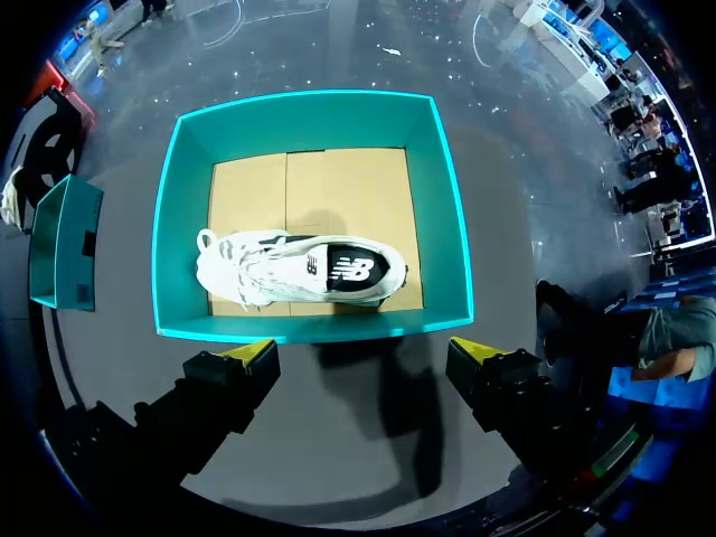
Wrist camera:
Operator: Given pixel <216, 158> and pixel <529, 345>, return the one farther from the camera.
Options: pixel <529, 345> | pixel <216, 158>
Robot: pixel <529, 345>
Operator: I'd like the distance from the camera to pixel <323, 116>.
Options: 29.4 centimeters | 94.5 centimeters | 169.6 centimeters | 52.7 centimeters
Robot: 29.4 centimeters
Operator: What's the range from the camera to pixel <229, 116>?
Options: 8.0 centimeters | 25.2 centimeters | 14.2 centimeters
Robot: 25.2 centimeters
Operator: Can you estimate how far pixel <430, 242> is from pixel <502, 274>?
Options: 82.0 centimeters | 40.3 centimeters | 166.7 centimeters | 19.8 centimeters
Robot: 19.8 centimeters
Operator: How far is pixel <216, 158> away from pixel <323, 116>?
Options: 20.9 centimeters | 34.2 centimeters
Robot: 20.9 centimeters
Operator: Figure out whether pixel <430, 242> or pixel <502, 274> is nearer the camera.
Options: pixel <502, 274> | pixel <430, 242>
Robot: pixel <430, 242>
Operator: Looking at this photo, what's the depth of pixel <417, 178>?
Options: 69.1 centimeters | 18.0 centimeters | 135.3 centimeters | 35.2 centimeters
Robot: 35.2 centimeters
